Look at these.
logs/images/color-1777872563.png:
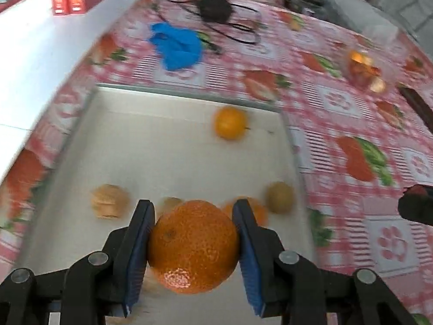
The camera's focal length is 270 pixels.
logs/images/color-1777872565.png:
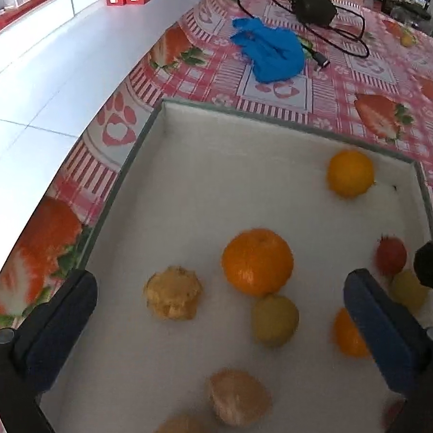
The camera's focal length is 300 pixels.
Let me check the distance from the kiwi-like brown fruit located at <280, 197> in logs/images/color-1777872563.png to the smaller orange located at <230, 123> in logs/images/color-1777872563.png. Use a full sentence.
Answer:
Measured in 3D, the distance from the kiwi-like brown fruit located at <280, 197> in logs/images/color-1777872563.png to the smaller orange located at <230, 123> in logs/images/color-1777872563.png is 3.6 inches.
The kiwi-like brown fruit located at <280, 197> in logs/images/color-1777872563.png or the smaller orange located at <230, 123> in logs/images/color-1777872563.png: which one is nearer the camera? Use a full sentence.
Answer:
Between the smaller orange located at <230, 123> in logs/images/color-1777872563.png and the kiwi-like brown fruit located at <280, 197> in logs/images/color-1777872563.png, the nearer to the camera turns out to be the kiwi-like brown fruit.
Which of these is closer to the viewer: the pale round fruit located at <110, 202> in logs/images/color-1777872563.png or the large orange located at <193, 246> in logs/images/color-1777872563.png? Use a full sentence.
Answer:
Of the pale round fruit located at <110, 202> in logs/images/color-1777872563.png and the large orange located at <193, 246> in logs/images/color-1777872563.png, the shallower in depth is the large orange.
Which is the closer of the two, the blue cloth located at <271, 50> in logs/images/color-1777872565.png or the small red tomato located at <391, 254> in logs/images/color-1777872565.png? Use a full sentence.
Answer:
Of the blue cloth located at <271, 50> in logs/images/color-1777872565.png and the small red tomato located at <391, 254> in logs/images/color-1777872565.png, the shallower in depth is the small red tomato.
